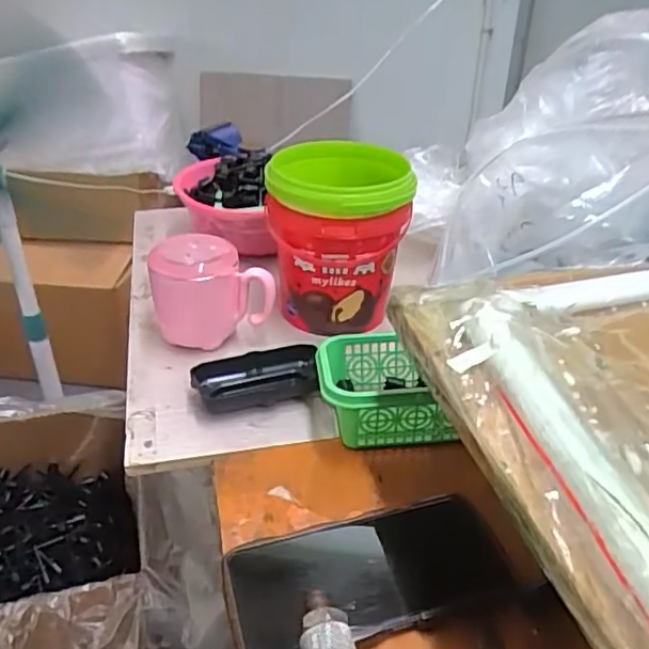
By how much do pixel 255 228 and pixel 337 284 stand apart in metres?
0.160

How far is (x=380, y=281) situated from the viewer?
60.0cm

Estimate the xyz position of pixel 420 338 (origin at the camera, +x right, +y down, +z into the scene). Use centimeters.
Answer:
(5.7, 0.9, 37.8)

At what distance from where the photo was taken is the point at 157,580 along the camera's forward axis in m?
0.705

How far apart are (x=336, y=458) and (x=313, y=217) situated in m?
0.205

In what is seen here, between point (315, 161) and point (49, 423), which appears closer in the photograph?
point (315, 161)

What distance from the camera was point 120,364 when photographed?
1.689 meters

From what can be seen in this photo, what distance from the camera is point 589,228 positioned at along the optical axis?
451 millimetres

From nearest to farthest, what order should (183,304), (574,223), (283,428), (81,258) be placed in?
(574,223) → (283,428) → (183,304) → (81,258)

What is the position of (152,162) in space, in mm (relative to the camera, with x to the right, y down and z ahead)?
(-447, -420, 1656)

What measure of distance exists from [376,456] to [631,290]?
0.210 meters

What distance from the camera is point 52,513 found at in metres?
0.878

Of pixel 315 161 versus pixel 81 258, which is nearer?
pixel 315 161

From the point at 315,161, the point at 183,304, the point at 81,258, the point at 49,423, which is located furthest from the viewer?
the point at 81,258

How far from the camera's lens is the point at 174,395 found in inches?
21.19

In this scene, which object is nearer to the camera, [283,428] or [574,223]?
[574,223]

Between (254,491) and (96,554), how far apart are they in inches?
20.30

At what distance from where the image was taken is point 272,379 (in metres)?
0.555

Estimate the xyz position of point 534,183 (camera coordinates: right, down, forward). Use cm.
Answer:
(21.3, -14.4, 64.8)

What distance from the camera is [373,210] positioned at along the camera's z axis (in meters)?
0.545

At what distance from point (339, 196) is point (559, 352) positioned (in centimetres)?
24.2

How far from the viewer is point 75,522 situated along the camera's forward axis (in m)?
0.868

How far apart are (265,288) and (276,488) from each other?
0.626 feet
